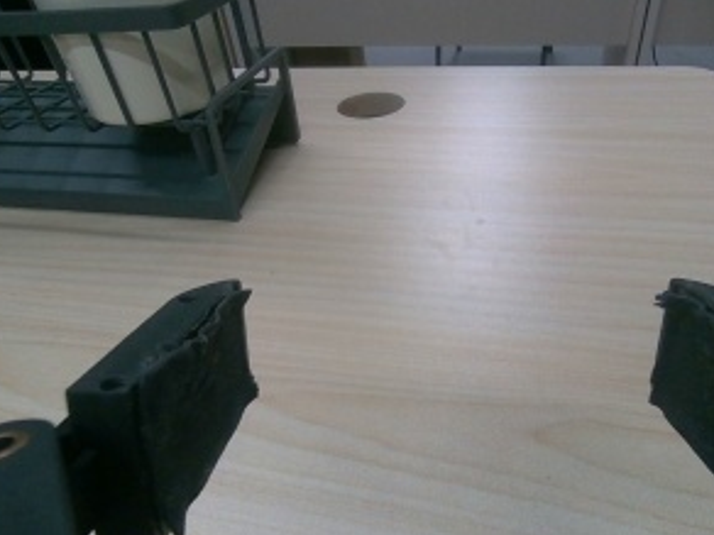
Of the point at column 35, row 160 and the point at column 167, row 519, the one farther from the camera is the point at column 35, row 160.
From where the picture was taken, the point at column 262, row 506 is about 15.7 cm away.
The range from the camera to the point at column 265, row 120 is 31.2 cm.
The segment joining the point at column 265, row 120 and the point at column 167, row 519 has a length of 27.0 cm.
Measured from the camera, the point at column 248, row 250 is 26.2 cm away.
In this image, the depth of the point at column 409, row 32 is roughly 158.4 cm.
